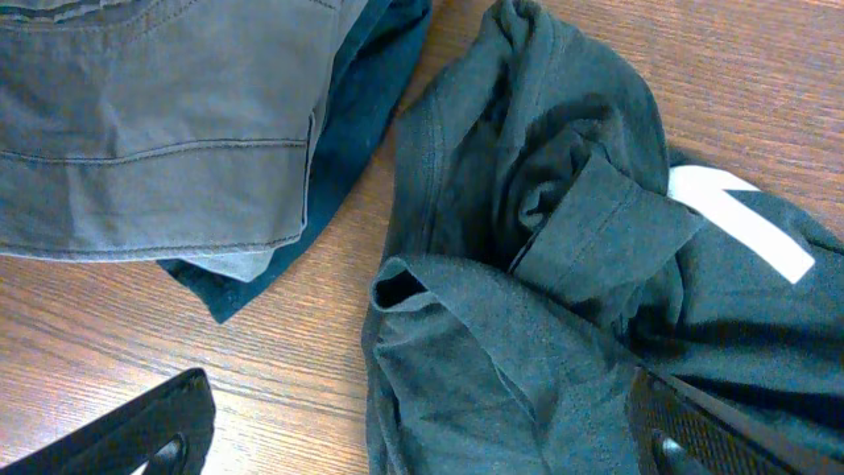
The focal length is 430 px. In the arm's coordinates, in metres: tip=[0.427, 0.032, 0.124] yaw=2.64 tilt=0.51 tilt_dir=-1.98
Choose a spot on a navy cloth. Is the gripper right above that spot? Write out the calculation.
Navy cloth: pixel (351, 145)
Where the gripper would land: (433, 315)
Offset right in the picture ≈ -0.043 m
Offset up in the picture ≈ 0.086 m
Picture right, in the arm's axes = (cos(yaw), sin(yaw)) = (cos(2.64), sin(2.64)) = (-0.877, 0.481)
Picture up, in the arm's axes = (-sin(yaw), cos(yaw)) = (-0.481, -0.877)
Move = offset right * picture right + offset up * picture up = -0.043 * (-0.877, 0.481) + 0.086 * (-0.481, -0.877) = (-0.004, -0.096) m
Goal = tip + move = (0.427, 0.032) + (-0.004, -0.096) = (0.423, -0.064) m
Length of the move = sqrt((-0.004)^2 + (-0.096)^2) = 0.096 m
Lined up (within 0.02 m)? 0.096 >= 0.02, so no
